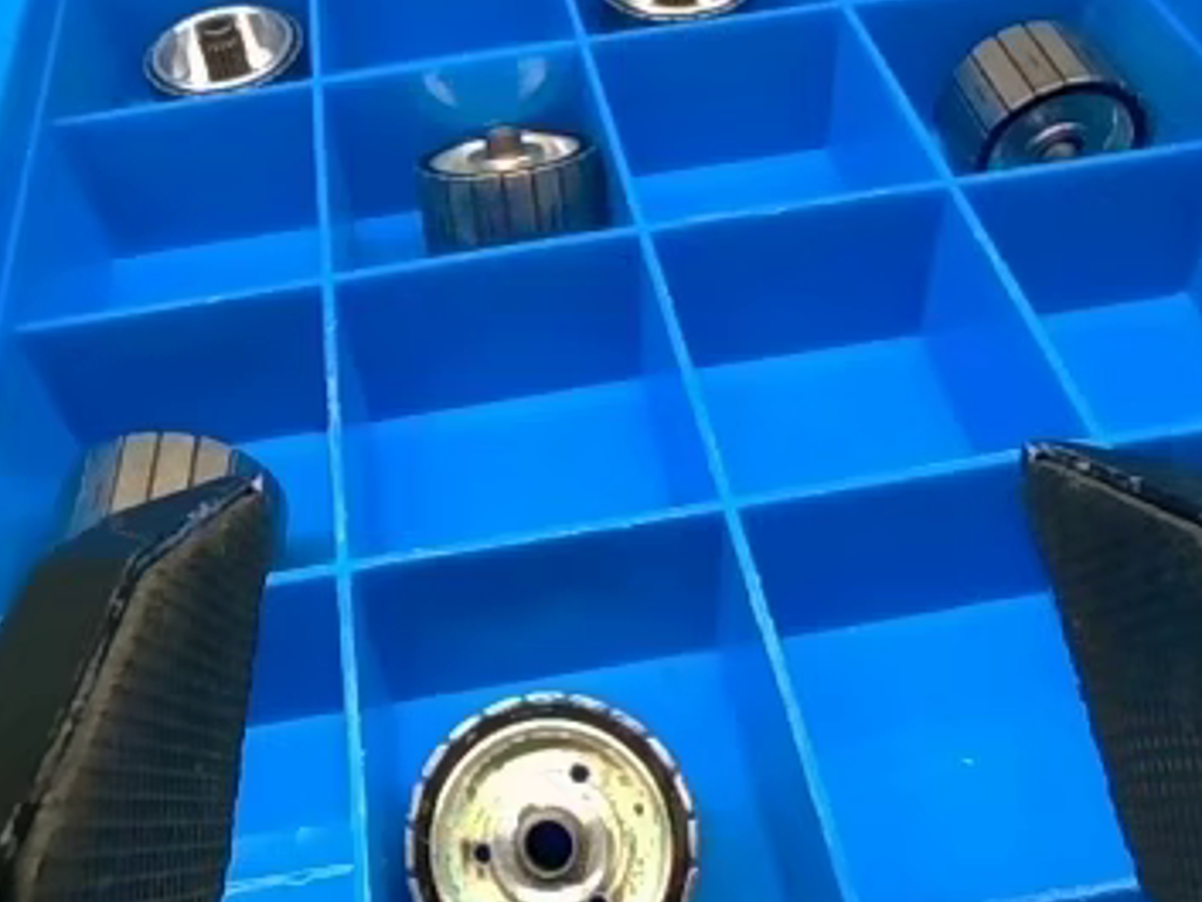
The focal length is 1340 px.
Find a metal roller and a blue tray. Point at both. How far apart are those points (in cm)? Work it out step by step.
Metal roller: at (1030, 100), depth ≈ 23.9 cm
Blue tray: at (597, 382), depth ≈ 23.9 cm
Offset in the image plane ≈ 9.3 cm
Depth offset = 23.9 − 23.9 = 0.0 cm
Straight-line distance = √(offset in the image plane² + depth offset²) = √(9.3² + 0.0²) = 9.3 cm
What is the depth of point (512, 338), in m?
0.229
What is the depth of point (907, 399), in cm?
23.1
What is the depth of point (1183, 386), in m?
0.227
